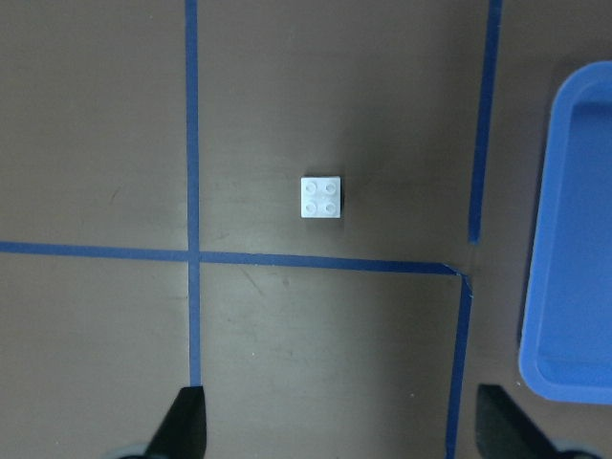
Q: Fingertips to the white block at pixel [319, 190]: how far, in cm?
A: 21.8 cm
